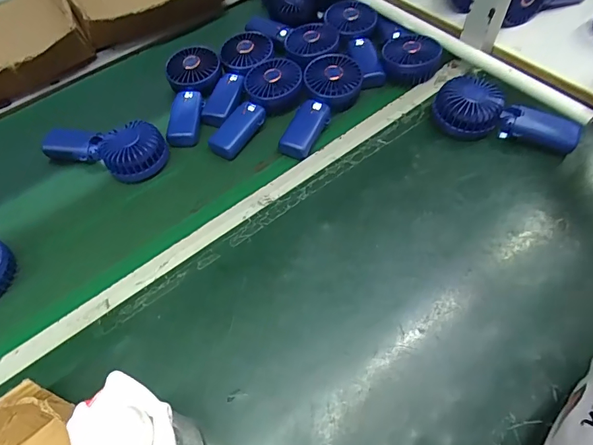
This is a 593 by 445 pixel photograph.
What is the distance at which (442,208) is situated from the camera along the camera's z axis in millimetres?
527

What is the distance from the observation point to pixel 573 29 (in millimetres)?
686

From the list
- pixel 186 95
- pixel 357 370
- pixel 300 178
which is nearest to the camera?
pixel 357 370

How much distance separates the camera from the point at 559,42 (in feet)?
2.225

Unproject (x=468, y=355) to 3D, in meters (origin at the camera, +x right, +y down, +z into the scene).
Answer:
(0.174, 0.135, 0.433)

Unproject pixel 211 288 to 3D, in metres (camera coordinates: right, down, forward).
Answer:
(-0.098, 0.076, 0.477)

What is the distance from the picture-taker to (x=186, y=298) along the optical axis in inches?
18.43

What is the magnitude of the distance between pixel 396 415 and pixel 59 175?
561 mm

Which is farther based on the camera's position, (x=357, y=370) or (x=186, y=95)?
(x=186, y=95)

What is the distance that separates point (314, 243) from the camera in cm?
50.2

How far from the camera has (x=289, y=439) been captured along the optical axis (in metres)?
0.394

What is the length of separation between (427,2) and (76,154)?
0.665m

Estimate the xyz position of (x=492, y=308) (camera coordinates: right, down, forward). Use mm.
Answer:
(210, 92, 459)

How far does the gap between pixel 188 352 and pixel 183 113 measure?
0.355m

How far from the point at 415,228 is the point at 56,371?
0.429 metres

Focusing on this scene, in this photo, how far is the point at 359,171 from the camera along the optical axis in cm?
56.0

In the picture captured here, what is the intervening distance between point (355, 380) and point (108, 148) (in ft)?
1.418

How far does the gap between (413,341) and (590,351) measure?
172mm

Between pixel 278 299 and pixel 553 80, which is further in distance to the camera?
pixel 553 80

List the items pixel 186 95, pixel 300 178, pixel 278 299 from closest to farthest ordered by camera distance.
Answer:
pixel 278 299 → pixel 300 178 → pixel 186 95

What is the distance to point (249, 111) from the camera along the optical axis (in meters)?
0.613

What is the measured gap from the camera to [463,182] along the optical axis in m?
0.550

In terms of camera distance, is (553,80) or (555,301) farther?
(553,80)
